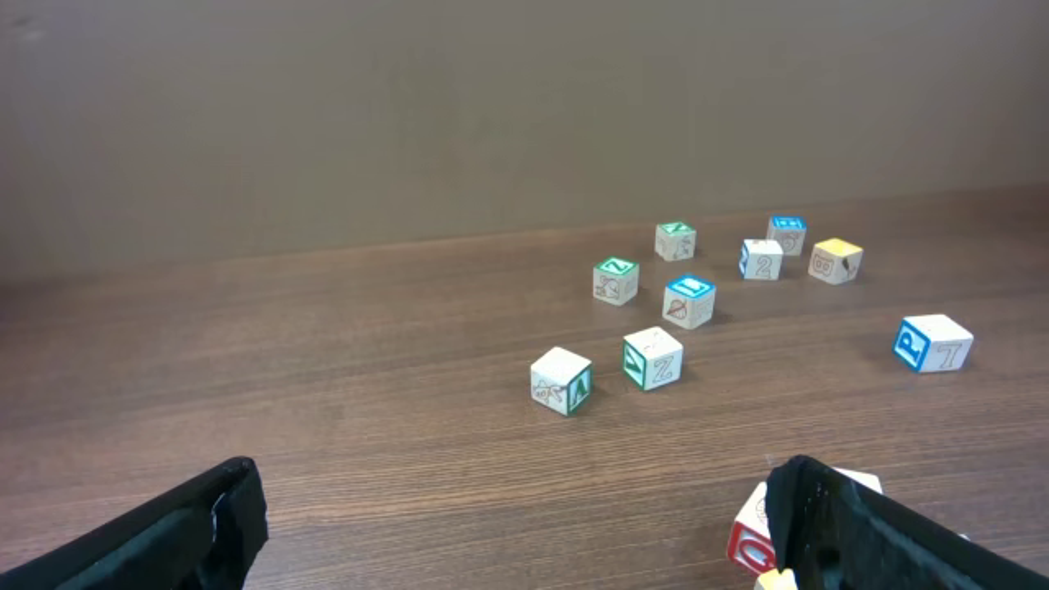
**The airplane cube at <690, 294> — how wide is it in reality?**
1.6 inches

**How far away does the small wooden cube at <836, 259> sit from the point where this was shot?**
18.7 inches

